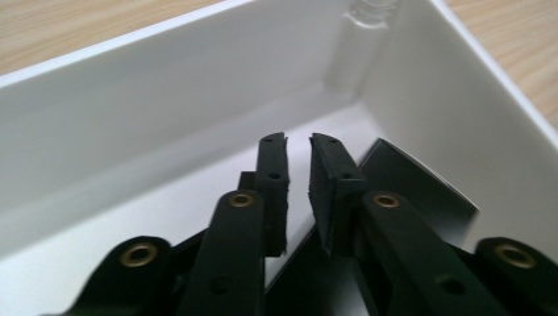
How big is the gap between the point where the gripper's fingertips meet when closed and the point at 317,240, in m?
0.03

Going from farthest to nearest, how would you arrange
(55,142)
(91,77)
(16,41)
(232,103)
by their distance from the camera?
1. (16,41)
2. (232,103)
3. (55,142)
4. (91,77)

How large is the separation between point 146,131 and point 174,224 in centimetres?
5.3

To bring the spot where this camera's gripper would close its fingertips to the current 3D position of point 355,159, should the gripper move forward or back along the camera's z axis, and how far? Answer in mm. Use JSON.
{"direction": "forward", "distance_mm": 60}

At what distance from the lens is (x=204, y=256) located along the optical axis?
0.06 meters

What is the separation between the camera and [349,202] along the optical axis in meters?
0.08

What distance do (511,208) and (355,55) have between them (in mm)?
103

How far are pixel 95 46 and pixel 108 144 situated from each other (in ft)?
0.19

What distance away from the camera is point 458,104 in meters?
0.12

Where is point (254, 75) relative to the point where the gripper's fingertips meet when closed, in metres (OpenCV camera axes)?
(-0.022, -0.051, 0.037)

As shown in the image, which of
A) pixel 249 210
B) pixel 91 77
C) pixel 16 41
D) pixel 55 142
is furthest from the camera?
pixel 16 41

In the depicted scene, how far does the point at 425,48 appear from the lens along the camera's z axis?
0.12m

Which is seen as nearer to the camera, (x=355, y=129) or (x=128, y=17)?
(x=355, y=129)

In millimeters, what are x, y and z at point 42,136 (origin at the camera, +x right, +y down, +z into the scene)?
(-99, -9, 118)

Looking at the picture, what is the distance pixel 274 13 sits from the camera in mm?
121

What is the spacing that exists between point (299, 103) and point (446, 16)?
9.2 cm

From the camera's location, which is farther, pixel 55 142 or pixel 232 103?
pixel 232 103

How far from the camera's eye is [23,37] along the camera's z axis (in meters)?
0.20

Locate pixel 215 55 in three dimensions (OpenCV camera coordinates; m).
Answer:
(-0.028, -0.045, 0.125)

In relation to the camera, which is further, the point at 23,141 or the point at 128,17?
the point at 128,17

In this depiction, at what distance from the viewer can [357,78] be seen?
0.17 m

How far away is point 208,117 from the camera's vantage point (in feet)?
0.54

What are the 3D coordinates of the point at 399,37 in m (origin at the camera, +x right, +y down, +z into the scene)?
(0.057, -0.057, 0.135)

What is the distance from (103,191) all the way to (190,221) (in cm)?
5.3

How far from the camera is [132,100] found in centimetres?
12.5

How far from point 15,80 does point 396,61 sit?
0.15 meters

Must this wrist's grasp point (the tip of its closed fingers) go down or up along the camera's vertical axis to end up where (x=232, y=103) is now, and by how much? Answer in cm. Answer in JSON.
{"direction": "up", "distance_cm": 3.9}
